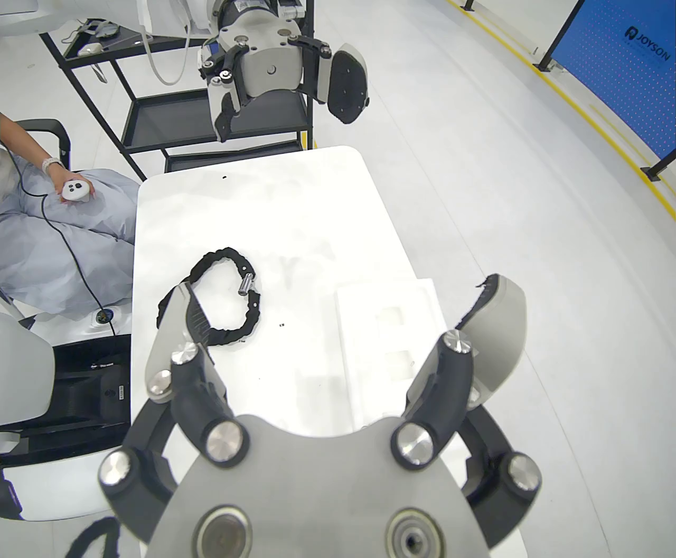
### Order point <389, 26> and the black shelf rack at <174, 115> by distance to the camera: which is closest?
the black shelf rack at <174, 115>

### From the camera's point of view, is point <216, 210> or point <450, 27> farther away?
point <450, 27>

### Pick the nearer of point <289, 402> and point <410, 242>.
point <289, 402>

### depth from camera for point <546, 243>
1.337 m

